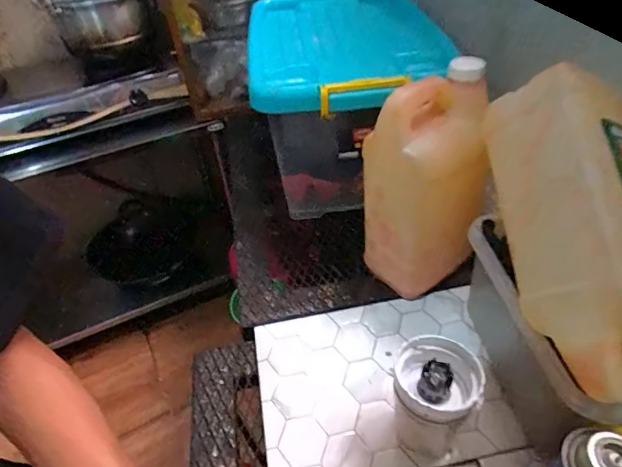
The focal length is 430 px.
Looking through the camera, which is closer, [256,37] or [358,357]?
[358,357]

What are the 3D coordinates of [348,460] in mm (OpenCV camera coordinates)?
(47, 284, 540)

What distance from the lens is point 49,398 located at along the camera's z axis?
33.9cm

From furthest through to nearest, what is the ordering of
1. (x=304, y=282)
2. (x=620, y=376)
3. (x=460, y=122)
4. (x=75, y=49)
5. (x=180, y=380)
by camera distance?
1. (x=180, y=380)
2. (x=75, y=49)
3. (x=304, y=282)
4. (x=460, y=122)
5. (x=620, y=376)

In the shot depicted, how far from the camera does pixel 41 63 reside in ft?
3.903

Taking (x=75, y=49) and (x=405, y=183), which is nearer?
(x=405, y=183)

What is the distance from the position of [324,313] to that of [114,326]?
4.021 feet

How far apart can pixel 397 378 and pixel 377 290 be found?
263 mm

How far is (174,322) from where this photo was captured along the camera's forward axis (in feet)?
5.319

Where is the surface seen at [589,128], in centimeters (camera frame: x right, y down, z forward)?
(28.3, -10.7, 43.8)

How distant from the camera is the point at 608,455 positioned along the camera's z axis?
0.354m

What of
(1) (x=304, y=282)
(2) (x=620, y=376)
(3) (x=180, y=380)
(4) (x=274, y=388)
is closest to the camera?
(2) (x=620, y=376)

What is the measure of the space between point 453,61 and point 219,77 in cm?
76.3

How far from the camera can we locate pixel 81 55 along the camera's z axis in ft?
3.710

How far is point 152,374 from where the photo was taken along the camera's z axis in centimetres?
155.5

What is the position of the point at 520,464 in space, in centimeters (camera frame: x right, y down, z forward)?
(24.8, 27.3, 51.1)

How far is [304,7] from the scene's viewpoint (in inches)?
34.58

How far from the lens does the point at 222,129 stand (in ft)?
3.928

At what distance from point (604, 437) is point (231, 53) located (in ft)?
3.451

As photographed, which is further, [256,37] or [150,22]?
[150,22]

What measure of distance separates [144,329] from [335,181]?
1.165m

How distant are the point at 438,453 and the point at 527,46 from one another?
0.502 m

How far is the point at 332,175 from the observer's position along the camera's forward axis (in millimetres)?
788
